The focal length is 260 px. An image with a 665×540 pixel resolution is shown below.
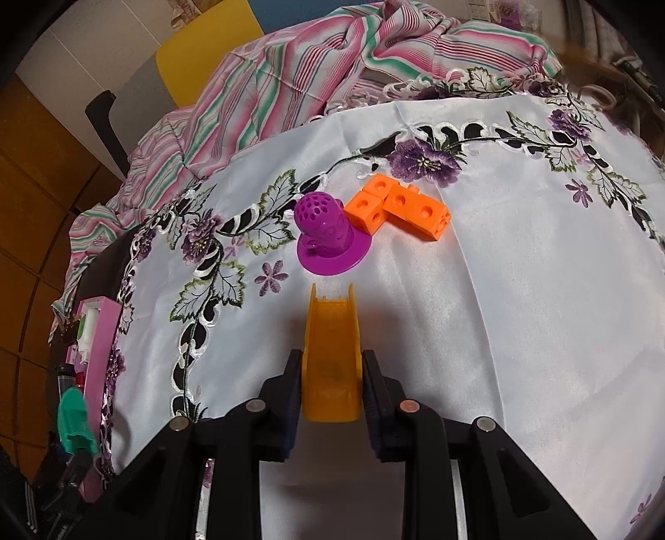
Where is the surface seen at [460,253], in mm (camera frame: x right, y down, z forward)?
(82, -24, 146)

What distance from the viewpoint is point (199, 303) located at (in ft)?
0.682

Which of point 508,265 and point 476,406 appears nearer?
point 476,406

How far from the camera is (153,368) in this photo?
0.197 m

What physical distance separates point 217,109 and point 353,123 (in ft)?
1.396

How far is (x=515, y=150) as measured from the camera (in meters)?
0.157

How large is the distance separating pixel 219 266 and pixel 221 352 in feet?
0.269

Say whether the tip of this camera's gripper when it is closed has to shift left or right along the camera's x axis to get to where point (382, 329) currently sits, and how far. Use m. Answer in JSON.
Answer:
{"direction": "right", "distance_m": 0.029}

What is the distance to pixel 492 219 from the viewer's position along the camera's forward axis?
0.146 meters

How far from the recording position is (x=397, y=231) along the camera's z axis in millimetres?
169

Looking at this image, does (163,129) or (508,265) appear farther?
(163,129)

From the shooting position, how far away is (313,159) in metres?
0.231

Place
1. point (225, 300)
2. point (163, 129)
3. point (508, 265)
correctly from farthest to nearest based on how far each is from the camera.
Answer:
point (163, 129) → point (225, 300) → point (508, 265)

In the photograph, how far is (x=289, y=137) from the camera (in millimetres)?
258

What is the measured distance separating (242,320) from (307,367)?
94mm

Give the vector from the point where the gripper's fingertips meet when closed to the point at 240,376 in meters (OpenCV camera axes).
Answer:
(-0.065, 0.024, 0.035)

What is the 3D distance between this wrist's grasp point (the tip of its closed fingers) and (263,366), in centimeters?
5.8

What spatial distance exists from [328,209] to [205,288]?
13.8 cm

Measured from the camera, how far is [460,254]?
14.6 cm

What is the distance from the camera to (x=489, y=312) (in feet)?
0.411

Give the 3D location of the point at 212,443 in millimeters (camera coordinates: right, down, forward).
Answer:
(-38, 49, 64)

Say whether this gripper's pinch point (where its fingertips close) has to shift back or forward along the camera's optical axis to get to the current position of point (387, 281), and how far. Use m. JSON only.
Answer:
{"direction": "forward", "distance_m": 0.028}

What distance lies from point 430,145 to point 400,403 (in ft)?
0.667

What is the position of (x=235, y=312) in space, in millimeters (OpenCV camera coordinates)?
(-74, 17, 189)

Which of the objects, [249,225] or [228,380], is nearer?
[228,380]

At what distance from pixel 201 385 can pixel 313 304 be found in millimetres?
123

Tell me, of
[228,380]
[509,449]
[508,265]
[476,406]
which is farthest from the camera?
[228,380]
